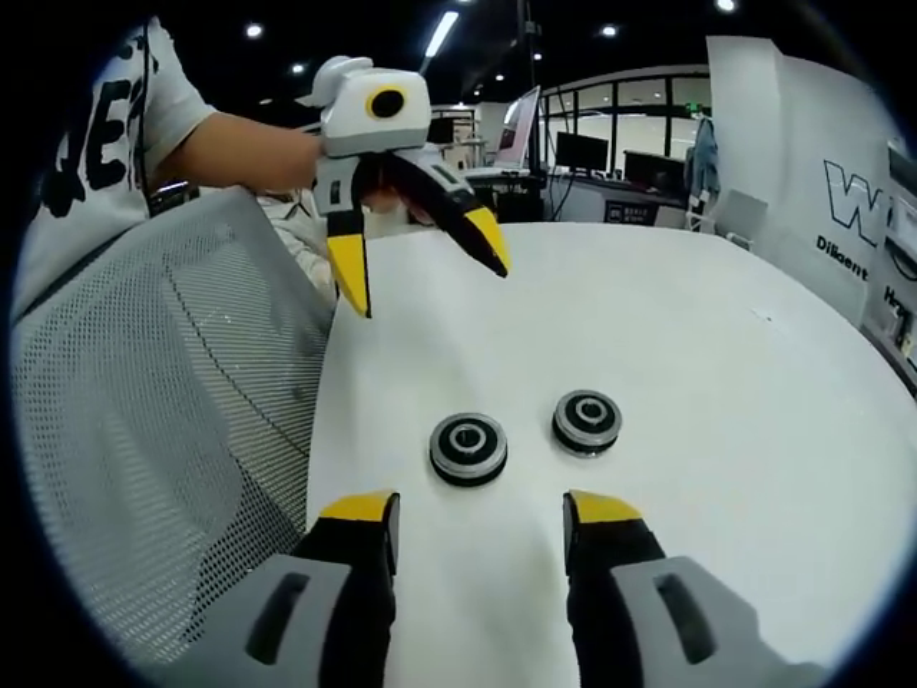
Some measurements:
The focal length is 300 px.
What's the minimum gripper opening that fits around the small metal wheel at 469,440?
4 centimetres.

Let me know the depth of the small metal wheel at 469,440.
16 centimetres.

